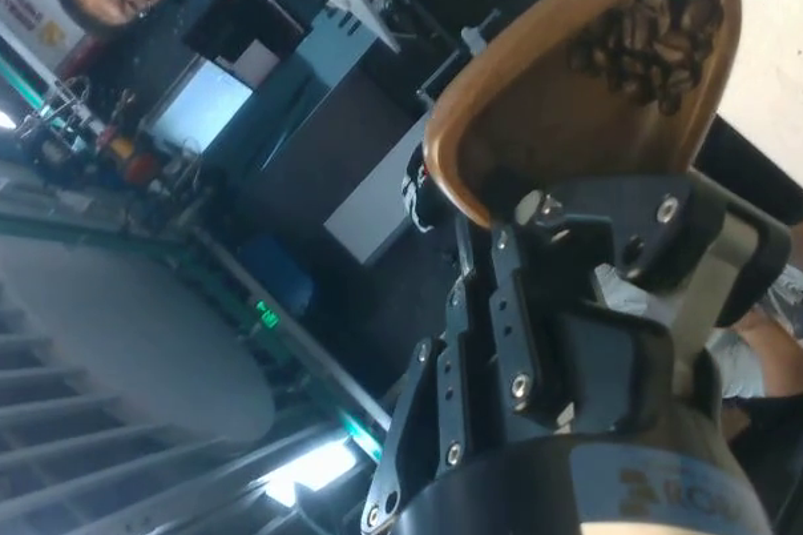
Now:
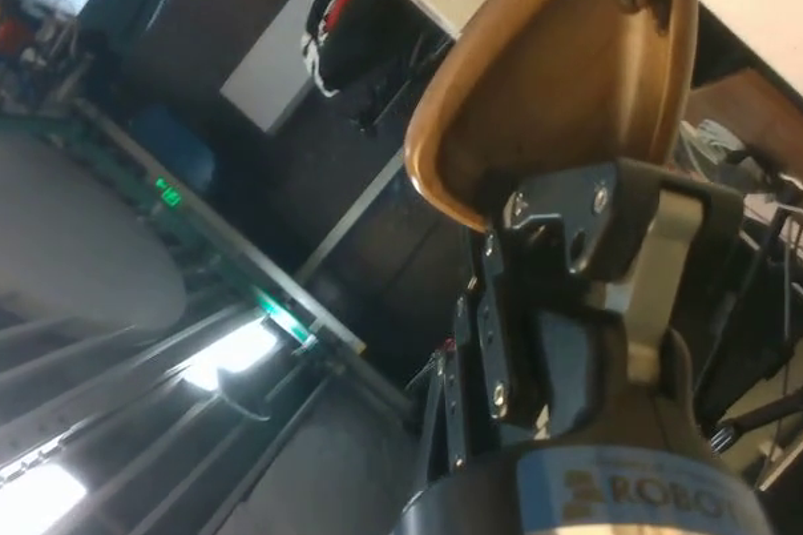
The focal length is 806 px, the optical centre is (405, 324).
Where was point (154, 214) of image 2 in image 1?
[253, 334]
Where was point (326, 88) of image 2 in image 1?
[421, 224]
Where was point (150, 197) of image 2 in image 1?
[251, 318]
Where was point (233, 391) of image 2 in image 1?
[310, 509]
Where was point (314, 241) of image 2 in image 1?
[400, 367]
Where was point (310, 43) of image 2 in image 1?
[409, 184]
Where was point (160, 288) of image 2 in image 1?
[251, 403]
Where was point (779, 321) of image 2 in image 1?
out of view
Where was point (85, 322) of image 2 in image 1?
[179, 430]
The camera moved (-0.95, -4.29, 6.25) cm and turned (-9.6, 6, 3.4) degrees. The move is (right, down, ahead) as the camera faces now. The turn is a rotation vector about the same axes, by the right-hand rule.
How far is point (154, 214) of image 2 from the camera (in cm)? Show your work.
Match in image 1: (253, 334)
Lens distortion: small
Without the rotation = (253, 334) rotated by (9.6, -6, -3.4) degrees = (158, 208)
Parallax in y = 208 - 214 = -6 px, too small to triangulate
Estimated depth ~ 434.0 cm
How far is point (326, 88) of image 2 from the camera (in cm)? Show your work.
Match in image 1: (421, 224)
Lens distortion: small
Without the rotation = (421, 224) rotated by (9.6, -6, -3.4) degrees = (325, 84)
Parallax in y = 84 - 88 = -4 px, too small to triangulate
Estimated depth ~ 250.7 cm
